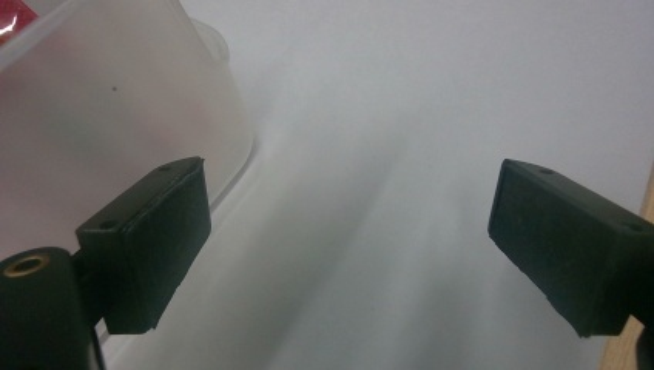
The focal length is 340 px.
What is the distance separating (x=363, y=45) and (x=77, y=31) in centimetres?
13.6

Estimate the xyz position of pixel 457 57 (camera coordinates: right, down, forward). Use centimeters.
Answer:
(6.4, -6.2, 16.3)

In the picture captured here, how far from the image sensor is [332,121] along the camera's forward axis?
0.156 metres

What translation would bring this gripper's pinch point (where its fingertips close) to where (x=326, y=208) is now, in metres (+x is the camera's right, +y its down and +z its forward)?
(-0.005, 0.014, 0.028)

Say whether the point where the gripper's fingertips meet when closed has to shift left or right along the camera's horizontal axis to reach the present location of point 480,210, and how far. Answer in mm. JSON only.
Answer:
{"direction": "right", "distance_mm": 53}

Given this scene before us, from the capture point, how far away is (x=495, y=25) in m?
0.169

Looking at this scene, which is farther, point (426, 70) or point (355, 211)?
point (426, 70)

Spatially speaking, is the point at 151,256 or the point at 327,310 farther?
the point at 327,310

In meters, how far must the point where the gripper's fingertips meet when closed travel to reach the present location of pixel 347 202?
0.030

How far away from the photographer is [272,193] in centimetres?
14.3

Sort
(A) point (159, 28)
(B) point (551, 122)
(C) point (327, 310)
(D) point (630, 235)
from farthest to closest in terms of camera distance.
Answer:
(B) point (551, 122) > (C) point (327, 310) > (A) point (159, 28) > (D) point (630, 235)

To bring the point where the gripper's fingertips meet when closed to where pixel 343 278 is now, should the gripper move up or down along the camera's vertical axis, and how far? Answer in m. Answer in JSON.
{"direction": "down", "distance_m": 0.038}

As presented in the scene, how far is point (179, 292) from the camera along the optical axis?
128mm

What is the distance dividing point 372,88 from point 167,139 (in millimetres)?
101

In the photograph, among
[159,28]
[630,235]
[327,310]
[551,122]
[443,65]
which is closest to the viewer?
[630,235]

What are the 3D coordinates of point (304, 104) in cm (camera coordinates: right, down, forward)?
(-1.1, -4.0, 16.4)

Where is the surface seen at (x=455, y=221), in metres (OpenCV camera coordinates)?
(0.048, 0.013, 0.125)

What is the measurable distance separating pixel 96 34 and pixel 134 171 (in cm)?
3.6

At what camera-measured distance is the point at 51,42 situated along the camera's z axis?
65 mm

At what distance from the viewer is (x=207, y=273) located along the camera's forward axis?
0.130 metres

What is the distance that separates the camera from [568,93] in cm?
14.4

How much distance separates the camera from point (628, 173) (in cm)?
12.4

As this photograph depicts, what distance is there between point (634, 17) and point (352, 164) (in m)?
0.152

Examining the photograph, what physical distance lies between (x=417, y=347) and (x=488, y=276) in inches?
1.35

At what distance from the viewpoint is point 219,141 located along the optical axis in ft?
0.413

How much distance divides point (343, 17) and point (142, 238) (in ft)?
0.554

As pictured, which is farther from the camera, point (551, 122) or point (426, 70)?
point (426, 70)
